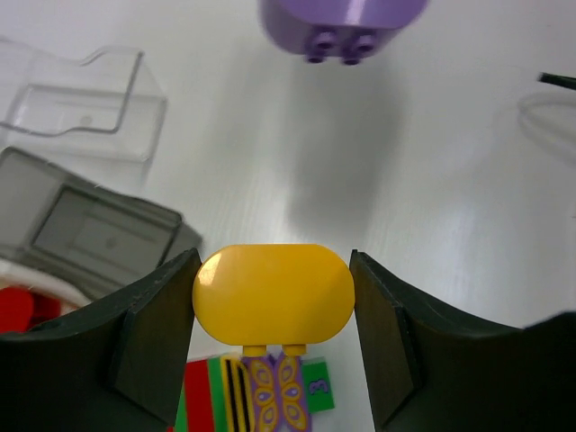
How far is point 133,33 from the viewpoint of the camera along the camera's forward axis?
38.0 centimetres

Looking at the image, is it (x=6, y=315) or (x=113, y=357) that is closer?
(x=113, y=357)

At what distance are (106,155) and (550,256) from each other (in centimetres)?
41.2

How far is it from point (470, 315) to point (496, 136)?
30.4 centimetres

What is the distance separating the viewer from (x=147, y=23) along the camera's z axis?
382 mm

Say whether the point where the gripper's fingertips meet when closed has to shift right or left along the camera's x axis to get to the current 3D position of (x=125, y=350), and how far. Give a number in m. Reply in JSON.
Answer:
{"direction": "left", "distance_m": 0.031}

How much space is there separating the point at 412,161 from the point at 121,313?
29.4 centimetres

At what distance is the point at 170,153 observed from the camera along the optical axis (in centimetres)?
33.8

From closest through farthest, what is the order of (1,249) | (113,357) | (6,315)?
(113,357) < (6,315) < (1,249)

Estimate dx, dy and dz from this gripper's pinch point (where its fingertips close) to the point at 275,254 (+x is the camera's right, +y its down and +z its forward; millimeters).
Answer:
(1, -4, -15)

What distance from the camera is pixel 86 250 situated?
0.314 m

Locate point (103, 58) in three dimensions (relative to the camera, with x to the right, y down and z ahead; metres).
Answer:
(-0.201, -0.169, 0.373)

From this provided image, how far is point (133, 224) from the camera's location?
0.319 meters

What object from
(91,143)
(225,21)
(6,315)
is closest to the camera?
(6,315)

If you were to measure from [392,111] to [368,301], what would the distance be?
267 millimetres

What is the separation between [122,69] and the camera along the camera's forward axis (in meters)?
0.367

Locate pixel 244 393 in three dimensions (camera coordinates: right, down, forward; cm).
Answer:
(-3.3, 12.6, 24.9)

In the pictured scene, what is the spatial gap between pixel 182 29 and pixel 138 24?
5.1 cm

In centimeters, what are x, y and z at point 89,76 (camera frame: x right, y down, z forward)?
(-21.2, -14.6, 36.7)

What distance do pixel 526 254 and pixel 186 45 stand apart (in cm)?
38.4

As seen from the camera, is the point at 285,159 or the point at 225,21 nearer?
the point at 285,159

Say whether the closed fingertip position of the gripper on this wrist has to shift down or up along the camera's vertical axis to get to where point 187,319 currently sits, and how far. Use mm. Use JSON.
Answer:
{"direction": "down", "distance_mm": 19}

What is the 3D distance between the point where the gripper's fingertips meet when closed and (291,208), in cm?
17.0

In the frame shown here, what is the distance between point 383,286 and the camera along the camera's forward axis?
0.101 meters

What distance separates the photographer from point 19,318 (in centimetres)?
26.8

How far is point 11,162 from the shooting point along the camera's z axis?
0.278m
